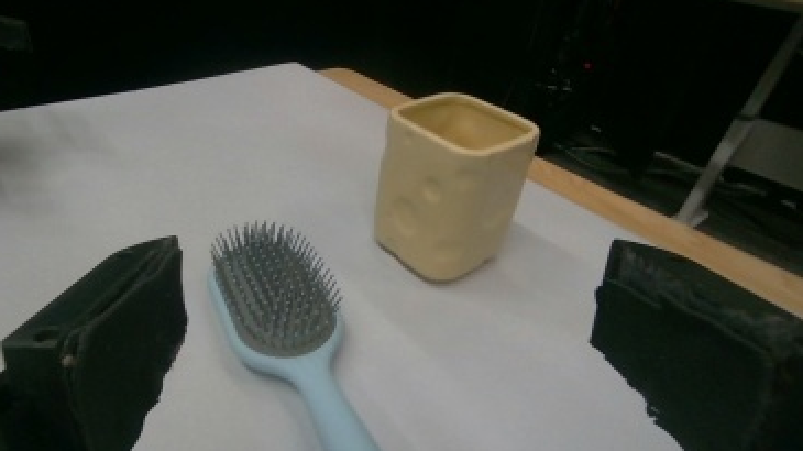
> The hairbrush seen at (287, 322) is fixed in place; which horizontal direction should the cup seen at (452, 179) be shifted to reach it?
Left
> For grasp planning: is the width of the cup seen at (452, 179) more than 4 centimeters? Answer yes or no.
Yes
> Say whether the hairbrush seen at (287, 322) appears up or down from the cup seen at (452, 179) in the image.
Down
